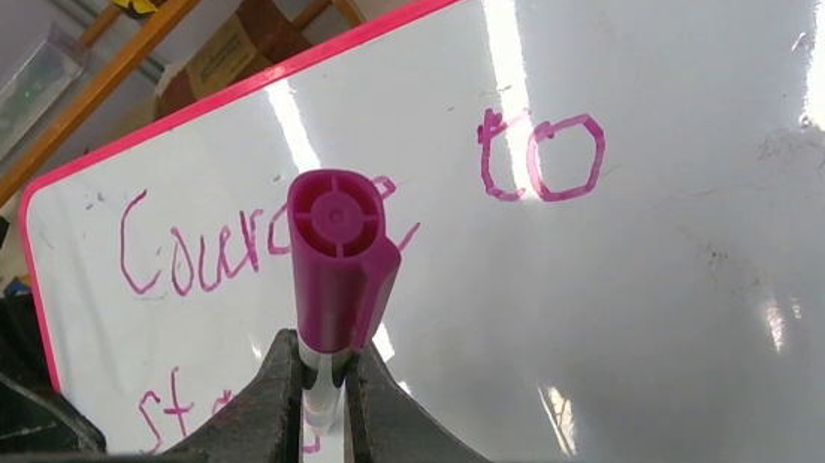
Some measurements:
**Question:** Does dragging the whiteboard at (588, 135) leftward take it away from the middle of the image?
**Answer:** no

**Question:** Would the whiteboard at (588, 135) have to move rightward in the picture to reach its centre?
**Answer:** no

